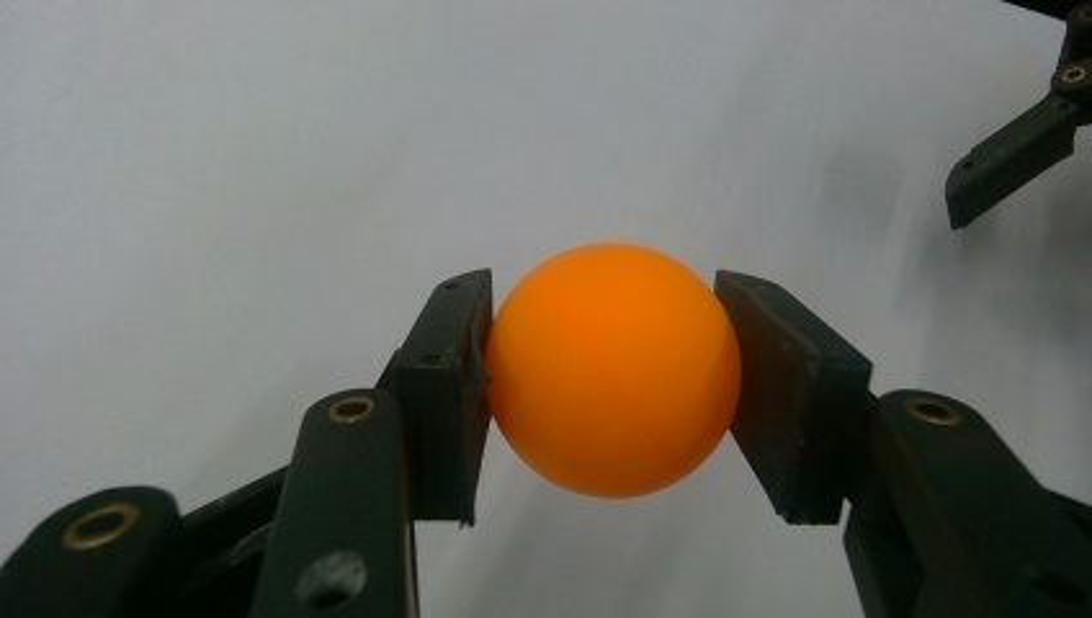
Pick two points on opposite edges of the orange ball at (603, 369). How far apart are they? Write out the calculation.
Actual size ≈ 4.1 cm
Endpoints: (488, 369), (740, 369)
Size in the image = 740 − 488 = 252 px
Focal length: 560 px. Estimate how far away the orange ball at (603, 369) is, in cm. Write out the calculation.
Distance = focal length × actual size ÷ size in the image = 560 × 4.1 ÷ 252 = 9.1 cm
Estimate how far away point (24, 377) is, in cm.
15.4
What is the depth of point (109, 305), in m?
0.167
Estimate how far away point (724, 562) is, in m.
0.147
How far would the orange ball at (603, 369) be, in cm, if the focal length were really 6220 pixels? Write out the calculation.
Distance = focal length × actual size ÷ size in the image = 6220 × 4.1 ÷ 252 = 101.2 cm
